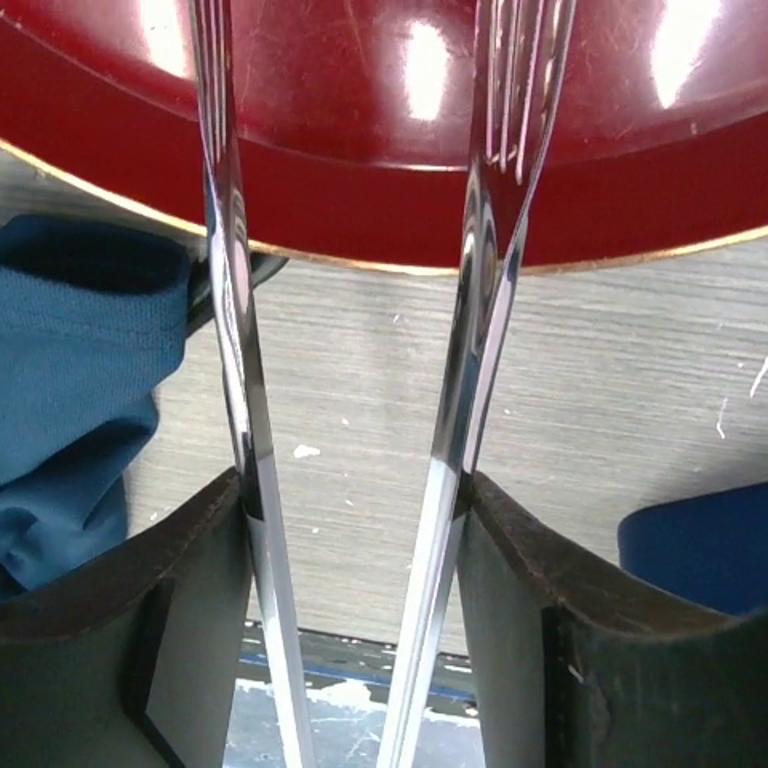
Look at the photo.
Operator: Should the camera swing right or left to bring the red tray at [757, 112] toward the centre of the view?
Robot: Right.
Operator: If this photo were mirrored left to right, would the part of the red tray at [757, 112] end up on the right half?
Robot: No.
